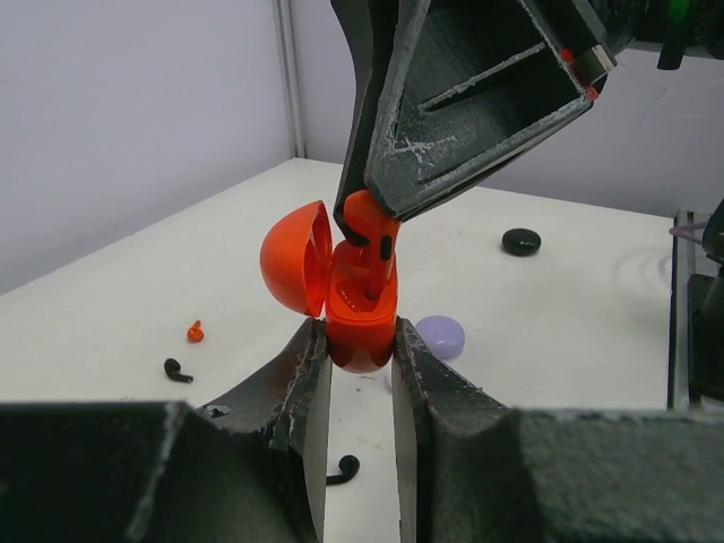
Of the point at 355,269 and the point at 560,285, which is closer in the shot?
the point at 355,269

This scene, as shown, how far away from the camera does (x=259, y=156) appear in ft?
2.94

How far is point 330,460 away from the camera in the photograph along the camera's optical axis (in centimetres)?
33.2

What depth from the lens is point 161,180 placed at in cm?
72.0

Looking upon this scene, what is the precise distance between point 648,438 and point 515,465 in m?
0.01

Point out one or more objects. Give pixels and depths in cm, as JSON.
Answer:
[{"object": "small red earbud", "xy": [195, 332], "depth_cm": 45.6}, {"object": "lilac case", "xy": [440, 335], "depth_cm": 41.6}, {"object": "black round case", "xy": [520, 242], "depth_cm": 56.5}, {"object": "open red charging case", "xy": [360, 322], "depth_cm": 11.9}, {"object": "black earbud", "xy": [175, 370], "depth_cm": 41.1}]

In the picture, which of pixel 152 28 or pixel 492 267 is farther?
pixel 152 28

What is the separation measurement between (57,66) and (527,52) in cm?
63.6

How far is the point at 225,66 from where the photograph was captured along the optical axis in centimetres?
77.0

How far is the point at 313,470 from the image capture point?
8.9 centimetres

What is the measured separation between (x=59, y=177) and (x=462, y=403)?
2.232 ft

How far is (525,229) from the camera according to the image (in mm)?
588

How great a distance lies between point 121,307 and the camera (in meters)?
0.51

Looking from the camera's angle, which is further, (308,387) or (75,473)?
(308,387)

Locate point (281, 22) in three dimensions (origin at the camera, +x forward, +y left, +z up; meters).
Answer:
(0.844, 0.156, 0.487)

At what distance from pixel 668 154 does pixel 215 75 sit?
2.393ft

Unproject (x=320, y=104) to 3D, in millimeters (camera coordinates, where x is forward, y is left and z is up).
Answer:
(910, 86, 352)

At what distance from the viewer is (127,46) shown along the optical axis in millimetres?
621
